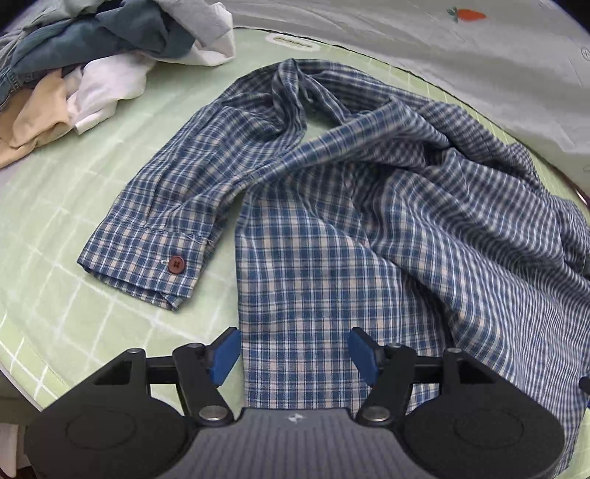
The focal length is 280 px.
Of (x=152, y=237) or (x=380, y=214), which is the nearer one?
(x=152, y=237)

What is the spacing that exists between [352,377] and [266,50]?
451 mm

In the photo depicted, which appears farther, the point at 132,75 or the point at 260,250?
the point at 132,75

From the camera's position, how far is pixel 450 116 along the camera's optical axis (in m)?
0.22

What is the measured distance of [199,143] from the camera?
0.21 meters

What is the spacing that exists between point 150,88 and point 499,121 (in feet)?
2.03

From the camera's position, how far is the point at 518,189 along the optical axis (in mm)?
220

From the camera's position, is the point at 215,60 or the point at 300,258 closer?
the point at 300,258

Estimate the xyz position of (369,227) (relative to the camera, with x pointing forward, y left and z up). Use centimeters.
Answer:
(21.7, -6.1, 3.4)

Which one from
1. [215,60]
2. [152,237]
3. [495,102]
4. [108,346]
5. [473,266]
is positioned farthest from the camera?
[495,102]

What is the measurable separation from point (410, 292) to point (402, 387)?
14.0 cm

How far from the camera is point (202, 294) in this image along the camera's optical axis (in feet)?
0.60

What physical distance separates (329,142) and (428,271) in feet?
0.38

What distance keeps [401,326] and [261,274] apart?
0.355 feet

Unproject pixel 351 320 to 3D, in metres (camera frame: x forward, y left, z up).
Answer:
(0.183, -0.039, -0.035)

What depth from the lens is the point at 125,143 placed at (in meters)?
0.22

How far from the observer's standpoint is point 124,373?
78 millimetres

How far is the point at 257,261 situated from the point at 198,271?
0.04 metres

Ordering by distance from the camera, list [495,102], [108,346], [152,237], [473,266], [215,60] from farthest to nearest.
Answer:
[495,102] > [215,60] > [473,266] > [152,237] > [108,346]

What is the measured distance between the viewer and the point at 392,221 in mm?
204

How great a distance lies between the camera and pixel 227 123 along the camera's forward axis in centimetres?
21.9

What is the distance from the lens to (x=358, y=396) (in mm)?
165

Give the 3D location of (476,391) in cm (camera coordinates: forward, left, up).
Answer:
(6.0, -5.1, -3.4)
